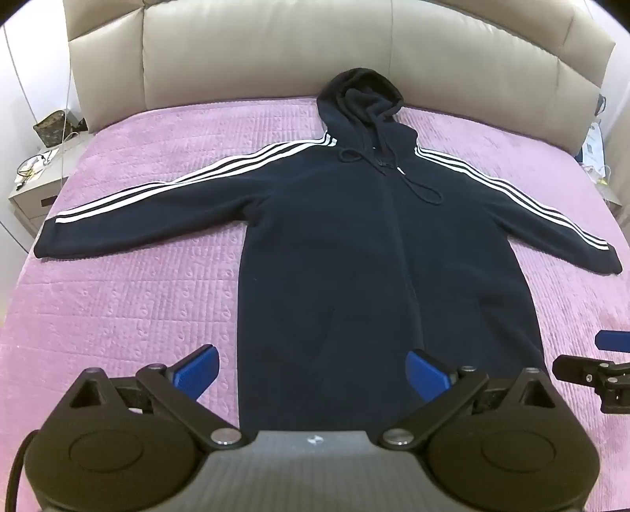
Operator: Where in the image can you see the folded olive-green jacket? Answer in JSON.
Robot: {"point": null}
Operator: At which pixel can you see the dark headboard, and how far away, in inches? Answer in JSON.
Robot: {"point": null, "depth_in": null}
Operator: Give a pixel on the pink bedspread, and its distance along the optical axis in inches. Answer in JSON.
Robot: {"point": [130, 299], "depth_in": 14.8}
